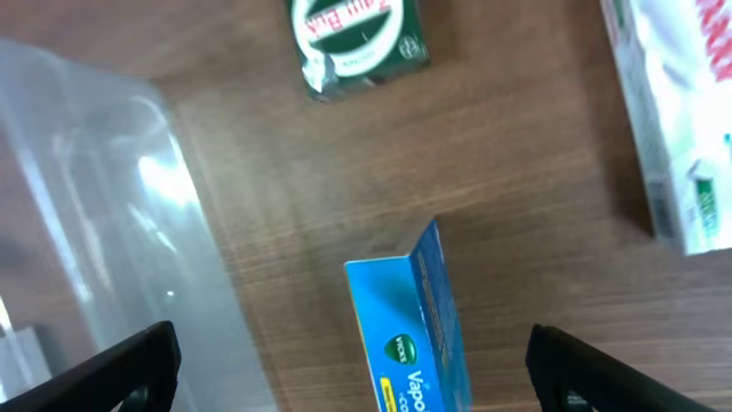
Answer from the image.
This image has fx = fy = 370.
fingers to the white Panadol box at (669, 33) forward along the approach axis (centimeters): 9
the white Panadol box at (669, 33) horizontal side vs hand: right
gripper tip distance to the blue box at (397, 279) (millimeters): 41
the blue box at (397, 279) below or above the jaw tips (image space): above
